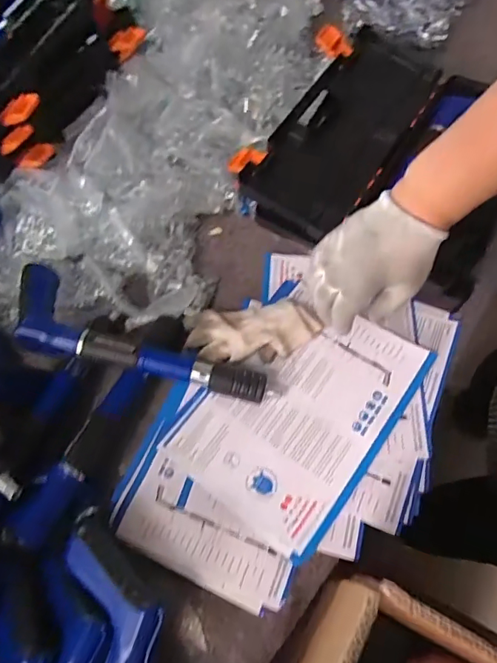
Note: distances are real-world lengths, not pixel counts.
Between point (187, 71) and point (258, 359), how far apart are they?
464 millimetres

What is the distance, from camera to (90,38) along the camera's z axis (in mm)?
762

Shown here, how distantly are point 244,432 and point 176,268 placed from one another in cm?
24.0

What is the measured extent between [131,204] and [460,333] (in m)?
0.445

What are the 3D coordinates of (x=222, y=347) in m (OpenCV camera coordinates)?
(-0.030, 0.018, 0.527)

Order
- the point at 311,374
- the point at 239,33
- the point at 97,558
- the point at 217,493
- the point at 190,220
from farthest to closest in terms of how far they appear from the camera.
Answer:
the point at 239,33 → the point at 190,220 → the point at 311,374 → the point at 217,493 → the point at 97,558

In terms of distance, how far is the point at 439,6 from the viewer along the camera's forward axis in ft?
2.498

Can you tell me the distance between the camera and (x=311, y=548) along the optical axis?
444 millimetres

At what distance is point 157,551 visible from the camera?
45.8 cm

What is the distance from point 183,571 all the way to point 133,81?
63.9 centimetres

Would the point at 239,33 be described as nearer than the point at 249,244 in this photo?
No

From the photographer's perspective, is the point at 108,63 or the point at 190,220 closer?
the point at 190,220

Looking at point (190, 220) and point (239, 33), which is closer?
point (190, 220)

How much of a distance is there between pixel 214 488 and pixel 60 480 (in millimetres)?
161

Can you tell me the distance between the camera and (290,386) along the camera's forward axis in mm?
527

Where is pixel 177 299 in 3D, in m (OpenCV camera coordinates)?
(-0.088, -0.040, 0.575)

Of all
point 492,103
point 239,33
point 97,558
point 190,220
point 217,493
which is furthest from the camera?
point 239,33

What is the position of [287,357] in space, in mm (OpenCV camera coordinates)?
(45, 30, 541)

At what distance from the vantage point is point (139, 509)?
19.21 inches

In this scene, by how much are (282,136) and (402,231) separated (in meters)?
0.307

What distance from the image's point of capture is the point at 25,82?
0.745m

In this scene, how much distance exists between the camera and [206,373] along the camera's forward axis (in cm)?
50.5

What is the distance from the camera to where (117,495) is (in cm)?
50.0
